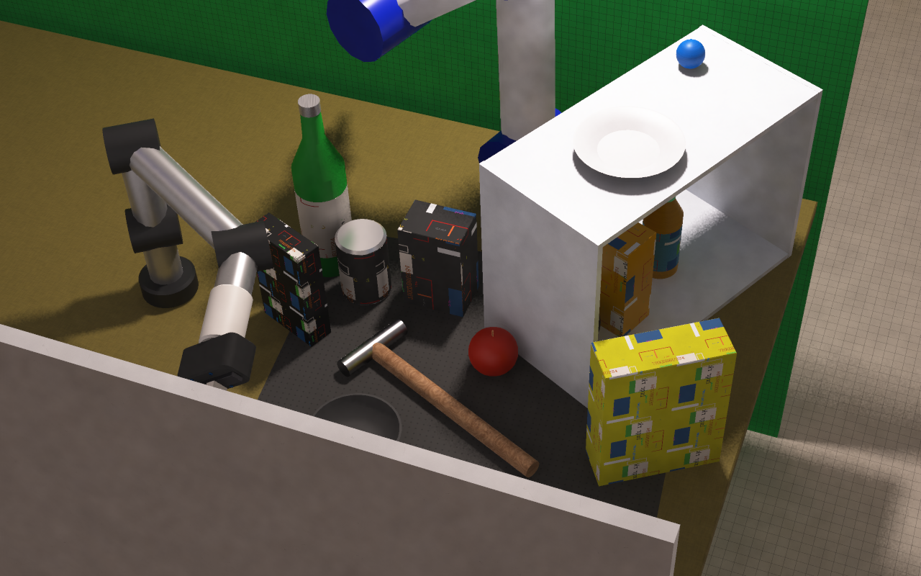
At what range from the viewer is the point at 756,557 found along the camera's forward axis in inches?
95.60

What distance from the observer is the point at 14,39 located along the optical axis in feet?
8.28

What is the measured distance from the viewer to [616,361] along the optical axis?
64.82 inches

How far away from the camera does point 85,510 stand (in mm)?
1532

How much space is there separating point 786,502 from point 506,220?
1017 mm

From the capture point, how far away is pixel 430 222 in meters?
1.93

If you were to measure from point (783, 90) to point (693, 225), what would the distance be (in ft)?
1.04

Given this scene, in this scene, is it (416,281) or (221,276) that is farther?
(416,281)

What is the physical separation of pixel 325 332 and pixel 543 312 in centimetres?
33.6

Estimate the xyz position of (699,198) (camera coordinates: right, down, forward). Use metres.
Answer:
(0.370, -0.139, 2.146)

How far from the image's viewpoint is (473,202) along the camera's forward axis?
217.0 centimetres

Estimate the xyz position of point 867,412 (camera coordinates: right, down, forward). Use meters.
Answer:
(0.779, 0.238, 2.647)

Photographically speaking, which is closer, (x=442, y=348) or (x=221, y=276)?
(x=221, y=276)

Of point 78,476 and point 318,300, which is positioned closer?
point 78,476

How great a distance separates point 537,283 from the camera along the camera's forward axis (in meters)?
1.80

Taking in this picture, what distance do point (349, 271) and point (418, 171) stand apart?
31.5 centimetres

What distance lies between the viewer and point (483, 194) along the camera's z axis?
5.885 feet

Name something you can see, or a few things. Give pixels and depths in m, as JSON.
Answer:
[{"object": "can", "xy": [363, 261], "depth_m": 1.953}, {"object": "bottle", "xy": [319, 185], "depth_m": 1.935}]
